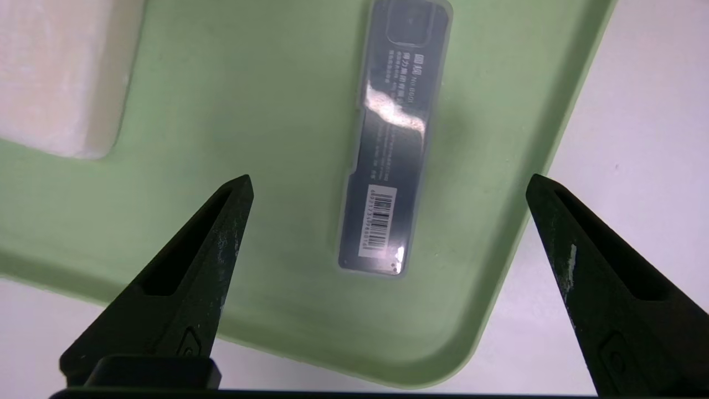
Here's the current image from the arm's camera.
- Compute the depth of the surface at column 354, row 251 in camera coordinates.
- ~16.8 cm.
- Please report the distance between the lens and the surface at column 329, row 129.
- ~17.3 cm.
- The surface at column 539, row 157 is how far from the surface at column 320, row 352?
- ~15.0 cm.
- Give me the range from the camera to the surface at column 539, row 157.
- ~17.6 cm.
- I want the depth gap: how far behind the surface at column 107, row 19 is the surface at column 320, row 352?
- ~5.0 cm.
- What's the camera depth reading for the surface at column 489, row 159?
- ~17.6 cm.
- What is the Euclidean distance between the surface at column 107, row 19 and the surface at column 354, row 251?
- ~13.9 cm.
